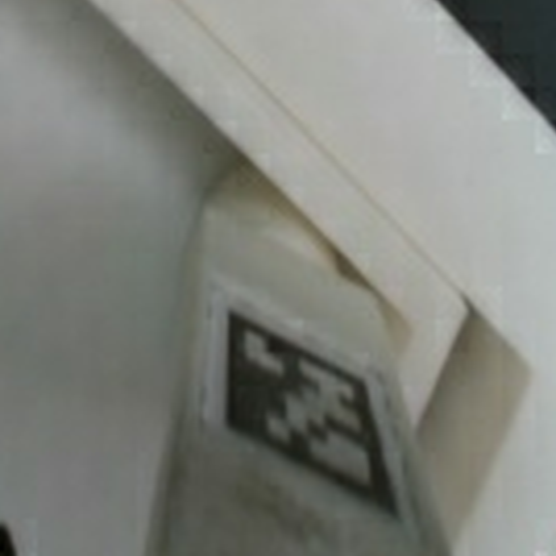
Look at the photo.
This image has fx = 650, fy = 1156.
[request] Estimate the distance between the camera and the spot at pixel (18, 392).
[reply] ~14.3 cm
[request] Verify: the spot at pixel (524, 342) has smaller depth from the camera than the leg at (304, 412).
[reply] no
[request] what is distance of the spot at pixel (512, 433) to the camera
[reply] ~12.2 cm
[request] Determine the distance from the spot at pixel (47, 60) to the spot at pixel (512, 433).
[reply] ~9.8 cm
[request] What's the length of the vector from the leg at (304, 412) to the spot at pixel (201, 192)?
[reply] ~5.7 cm
